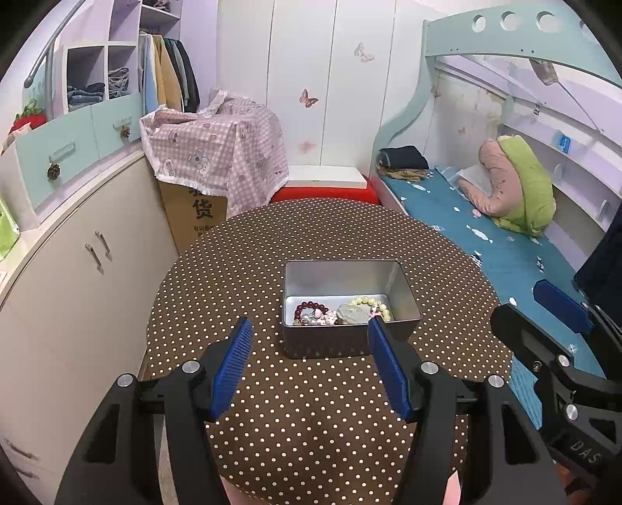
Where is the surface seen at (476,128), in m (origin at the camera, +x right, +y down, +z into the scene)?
(1.364, -1.100, 1.431)

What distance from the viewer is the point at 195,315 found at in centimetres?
29.5

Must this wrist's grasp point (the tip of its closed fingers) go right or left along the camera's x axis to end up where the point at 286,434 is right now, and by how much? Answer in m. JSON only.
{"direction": "left", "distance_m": 0.025}

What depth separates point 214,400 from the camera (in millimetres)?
62

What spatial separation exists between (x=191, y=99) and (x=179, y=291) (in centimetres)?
139.0

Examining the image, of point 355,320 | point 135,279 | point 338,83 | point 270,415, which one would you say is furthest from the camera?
point 338,83

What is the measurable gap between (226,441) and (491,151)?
182.6cm

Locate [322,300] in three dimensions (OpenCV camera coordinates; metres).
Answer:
(0.014, 0.054, 0.327)

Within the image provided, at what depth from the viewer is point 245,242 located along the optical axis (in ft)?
1.374

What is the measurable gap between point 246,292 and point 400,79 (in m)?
1.752

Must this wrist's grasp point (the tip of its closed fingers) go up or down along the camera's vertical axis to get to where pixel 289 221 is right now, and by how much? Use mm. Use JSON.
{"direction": "up", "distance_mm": 115}

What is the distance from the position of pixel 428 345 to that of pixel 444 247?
24.5cm

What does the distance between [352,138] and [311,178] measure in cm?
46.6

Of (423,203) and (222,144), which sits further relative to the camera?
(423,203)

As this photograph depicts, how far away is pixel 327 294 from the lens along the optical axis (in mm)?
328

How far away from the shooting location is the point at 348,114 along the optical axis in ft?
4.736

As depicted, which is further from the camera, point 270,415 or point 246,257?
point 246,257

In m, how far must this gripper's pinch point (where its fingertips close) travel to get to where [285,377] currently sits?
0.149

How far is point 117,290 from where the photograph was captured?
68.1 cm

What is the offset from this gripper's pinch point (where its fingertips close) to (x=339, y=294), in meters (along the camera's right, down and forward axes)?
(0.037, 0.011, 0.198)

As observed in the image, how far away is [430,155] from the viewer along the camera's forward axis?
1624mm

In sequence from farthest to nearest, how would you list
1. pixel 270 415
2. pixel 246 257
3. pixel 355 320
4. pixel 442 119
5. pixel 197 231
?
pixel 442 119 > pixel 197 231 > pixel 246 257 > pixel 355 320 > pixel 270 415

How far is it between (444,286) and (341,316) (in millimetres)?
198

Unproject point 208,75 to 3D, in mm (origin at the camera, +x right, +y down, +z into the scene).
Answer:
(-667, -1195, 1099)

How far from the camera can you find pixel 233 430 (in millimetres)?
189

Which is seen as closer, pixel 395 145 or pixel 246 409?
pixel 246 409

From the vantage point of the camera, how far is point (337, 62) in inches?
46.61
